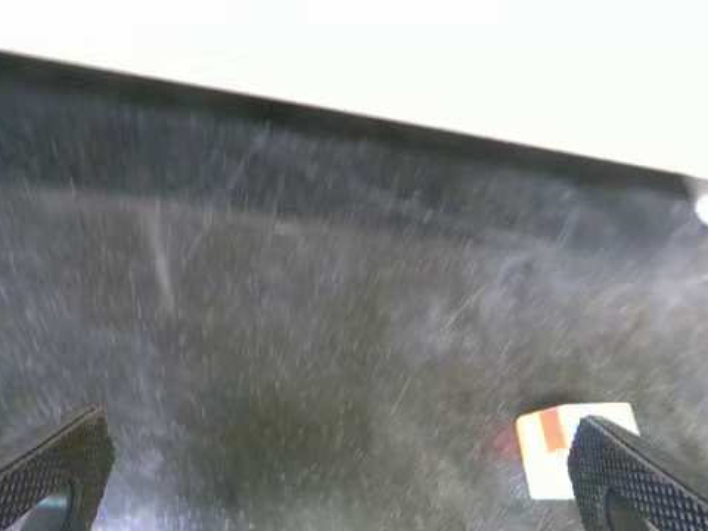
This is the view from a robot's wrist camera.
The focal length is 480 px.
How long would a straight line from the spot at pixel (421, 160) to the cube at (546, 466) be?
about 26.2 centimeters
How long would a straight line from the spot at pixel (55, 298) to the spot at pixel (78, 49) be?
about 14.9 centimeters
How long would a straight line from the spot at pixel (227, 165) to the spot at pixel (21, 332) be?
about 18.3 centimeters
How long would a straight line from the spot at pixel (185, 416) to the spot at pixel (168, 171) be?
about 18.4 centimeters
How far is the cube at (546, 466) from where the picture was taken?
about 31.2 centimeters
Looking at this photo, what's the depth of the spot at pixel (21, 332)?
about 28.3 centimeters
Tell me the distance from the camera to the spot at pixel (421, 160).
about 43.2 centimeters
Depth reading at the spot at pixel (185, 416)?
about 28.5 centimeters
